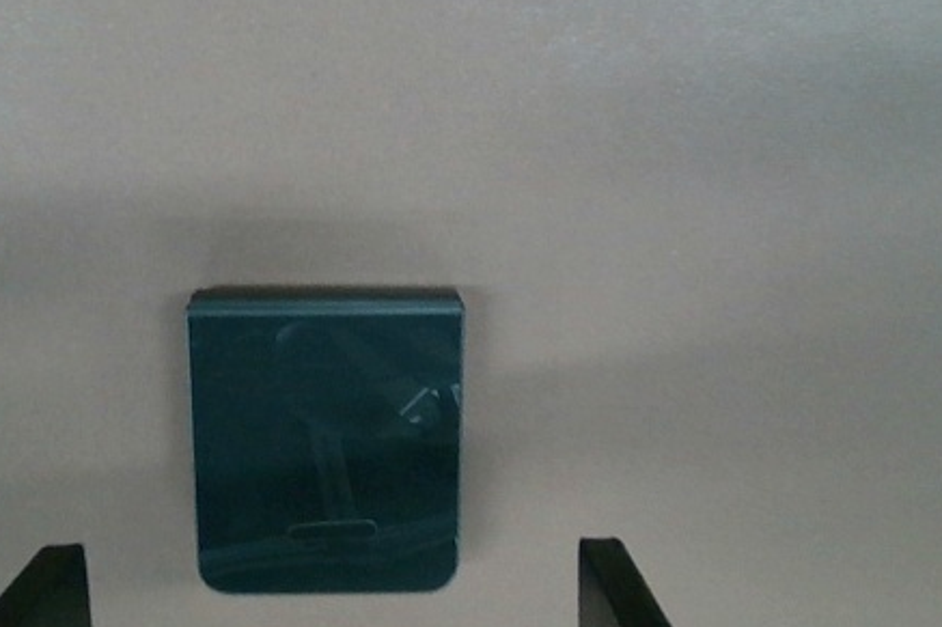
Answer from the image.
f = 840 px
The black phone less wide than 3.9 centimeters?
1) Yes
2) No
2

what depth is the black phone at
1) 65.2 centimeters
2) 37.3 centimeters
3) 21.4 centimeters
3

